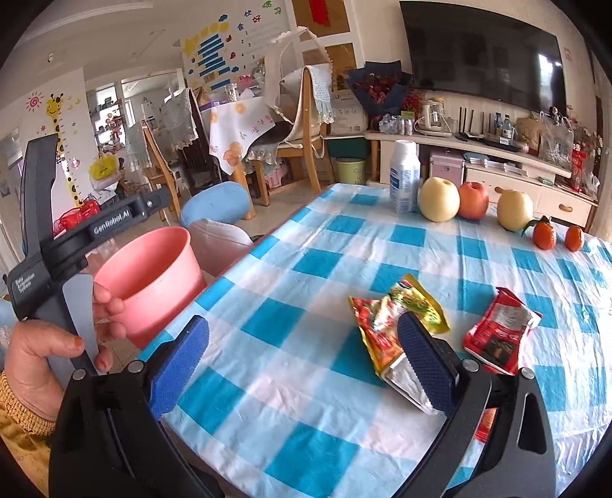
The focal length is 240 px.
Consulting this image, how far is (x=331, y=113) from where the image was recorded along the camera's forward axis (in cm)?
132.9

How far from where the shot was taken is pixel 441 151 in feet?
3.778

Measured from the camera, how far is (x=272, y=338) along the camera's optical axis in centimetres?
23.5

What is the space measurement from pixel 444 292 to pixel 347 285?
12.5 cm

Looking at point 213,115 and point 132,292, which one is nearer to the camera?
point 132,292

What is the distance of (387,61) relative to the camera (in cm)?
113.7

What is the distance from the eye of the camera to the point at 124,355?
2.489 feet

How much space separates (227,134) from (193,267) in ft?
3.749

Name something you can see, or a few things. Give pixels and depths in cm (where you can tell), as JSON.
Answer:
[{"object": "yellow-and-red foil snack packet", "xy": [386, 325], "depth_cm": 20.8}, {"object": "orange scrap", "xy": [485, 423]}]

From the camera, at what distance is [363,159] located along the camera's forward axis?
1468 millimetres

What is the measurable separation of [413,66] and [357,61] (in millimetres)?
401

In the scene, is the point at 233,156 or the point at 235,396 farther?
the point at 233,156

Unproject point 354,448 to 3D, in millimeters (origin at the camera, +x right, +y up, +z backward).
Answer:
(41, -154, -131)

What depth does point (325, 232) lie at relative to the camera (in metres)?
0.395

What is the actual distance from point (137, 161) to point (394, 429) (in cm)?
207.9

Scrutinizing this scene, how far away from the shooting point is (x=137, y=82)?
278.2 centimetres

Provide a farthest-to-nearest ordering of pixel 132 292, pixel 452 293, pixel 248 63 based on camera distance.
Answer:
pixel 248 63
pixel 132 292
pixel 452 293

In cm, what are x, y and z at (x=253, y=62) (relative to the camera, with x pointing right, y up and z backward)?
(-44.1, 168.9, -158.0)
